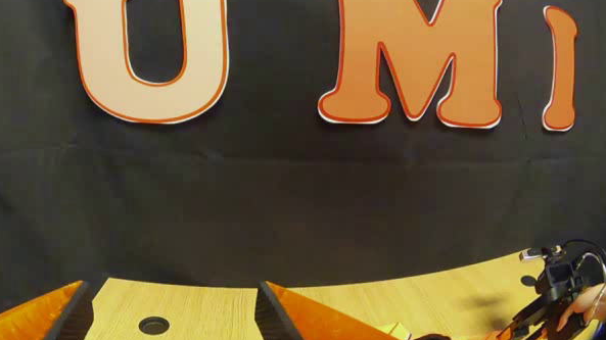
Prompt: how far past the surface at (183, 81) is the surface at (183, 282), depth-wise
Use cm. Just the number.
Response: 17.3

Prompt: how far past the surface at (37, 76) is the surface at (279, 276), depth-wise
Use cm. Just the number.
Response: 23.4

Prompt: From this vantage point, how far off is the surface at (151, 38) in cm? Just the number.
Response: 46.4

